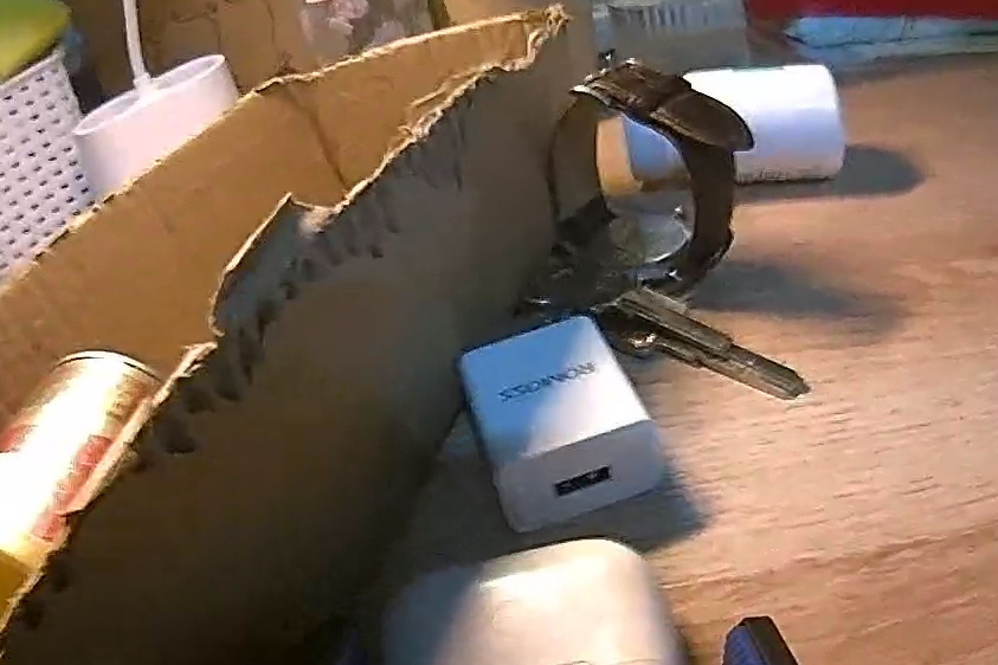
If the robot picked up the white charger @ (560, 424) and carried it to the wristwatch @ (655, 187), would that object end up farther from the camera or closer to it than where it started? farther
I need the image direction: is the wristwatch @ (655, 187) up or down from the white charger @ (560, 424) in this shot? up
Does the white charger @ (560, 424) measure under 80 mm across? yes
